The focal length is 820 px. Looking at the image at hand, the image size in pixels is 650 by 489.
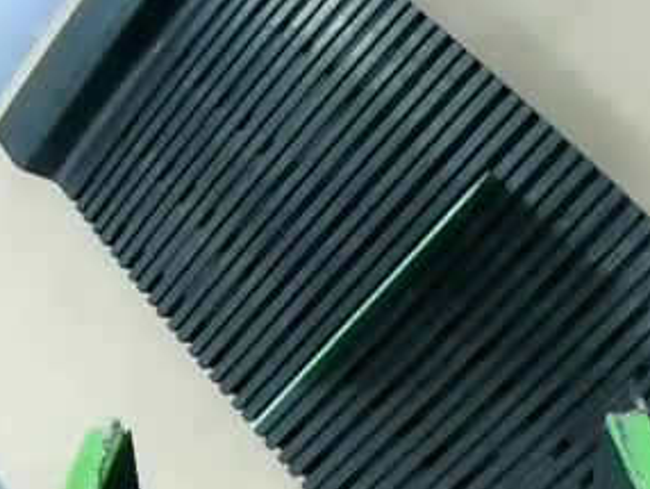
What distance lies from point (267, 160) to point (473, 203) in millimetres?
93

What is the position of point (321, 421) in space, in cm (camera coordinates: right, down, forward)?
(-0.2, 7.5, 34.1)

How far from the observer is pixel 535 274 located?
0.31m

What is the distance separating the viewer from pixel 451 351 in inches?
12.61

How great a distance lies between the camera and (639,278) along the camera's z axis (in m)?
0.29

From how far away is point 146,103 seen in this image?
15.03 inches

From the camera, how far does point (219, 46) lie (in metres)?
0.36

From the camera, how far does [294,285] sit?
1.140 feet

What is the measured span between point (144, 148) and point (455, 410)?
0.19 meters

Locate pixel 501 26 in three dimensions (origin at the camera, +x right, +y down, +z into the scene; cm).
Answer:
(7.5, -9.3, 33.7)

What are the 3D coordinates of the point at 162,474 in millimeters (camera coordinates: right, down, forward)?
(-81, 114, 393)

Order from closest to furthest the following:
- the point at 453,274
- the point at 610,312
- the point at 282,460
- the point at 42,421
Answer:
the point at 610,312 < the point at 453,274 < the point at 282,460 < the point at 42,421

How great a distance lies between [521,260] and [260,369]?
122mm

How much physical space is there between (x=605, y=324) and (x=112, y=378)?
24.7cm

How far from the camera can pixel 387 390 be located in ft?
1.09

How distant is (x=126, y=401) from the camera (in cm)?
40.6

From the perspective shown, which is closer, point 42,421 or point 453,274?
point 453,274

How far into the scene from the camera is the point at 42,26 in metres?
1.69

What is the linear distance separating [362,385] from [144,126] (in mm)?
159

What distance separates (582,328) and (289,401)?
0.418ft

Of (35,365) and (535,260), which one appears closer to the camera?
(535,260)

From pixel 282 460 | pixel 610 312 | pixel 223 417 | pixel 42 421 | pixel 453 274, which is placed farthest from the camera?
pixel 42 421

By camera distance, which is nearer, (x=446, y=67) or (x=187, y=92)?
(x=446, y=67)
